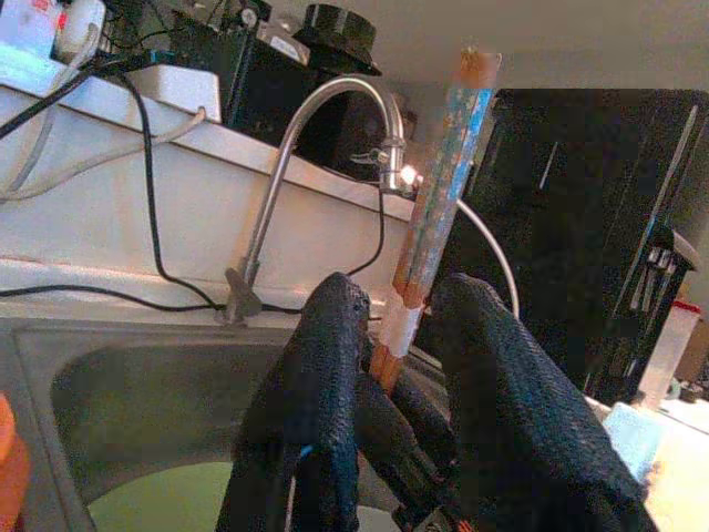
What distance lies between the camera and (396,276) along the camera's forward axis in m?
0.142

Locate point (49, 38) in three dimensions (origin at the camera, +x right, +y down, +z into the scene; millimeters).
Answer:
(-308, -226, 437)

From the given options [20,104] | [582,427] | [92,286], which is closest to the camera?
[582,427]

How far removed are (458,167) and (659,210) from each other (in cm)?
55.4

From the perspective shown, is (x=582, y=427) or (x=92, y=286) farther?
(x=92, y=286)

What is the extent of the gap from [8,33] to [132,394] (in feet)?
1.201

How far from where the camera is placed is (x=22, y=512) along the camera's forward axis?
8.79 inches

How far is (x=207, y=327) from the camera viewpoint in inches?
21.35

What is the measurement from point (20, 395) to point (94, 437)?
13.4 centimetres

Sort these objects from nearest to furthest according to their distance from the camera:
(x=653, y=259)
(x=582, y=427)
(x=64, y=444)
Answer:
(x=582, y=427), (x=64, y=444), (x=653, y=259)

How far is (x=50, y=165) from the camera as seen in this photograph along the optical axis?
1.409 feet

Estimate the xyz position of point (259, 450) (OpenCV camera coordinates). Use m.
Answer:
(-0.014, 0.025, 0.061)

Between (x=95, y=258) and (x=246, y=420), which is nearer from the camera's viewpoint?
(x=246, y=420)

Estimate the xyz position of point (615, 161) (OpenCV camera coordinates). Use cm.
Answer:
(33.2, -13.8, 57.9)

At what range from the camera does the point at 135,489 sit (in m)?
0.466

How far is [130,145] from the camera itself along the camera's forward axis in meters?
0.450

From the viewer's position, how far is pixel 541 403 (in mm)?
62

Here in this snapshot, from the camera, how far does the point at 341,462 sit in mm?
60

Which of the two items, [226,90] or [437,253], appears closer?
[437,253]

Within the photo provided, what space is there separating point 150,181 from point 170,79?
11.1cm

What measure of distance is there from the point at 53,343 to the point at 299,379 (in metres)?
0.428

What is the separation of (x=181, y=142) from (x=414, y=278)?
45.2cm

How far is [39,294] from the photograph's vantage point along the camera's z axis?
458mm
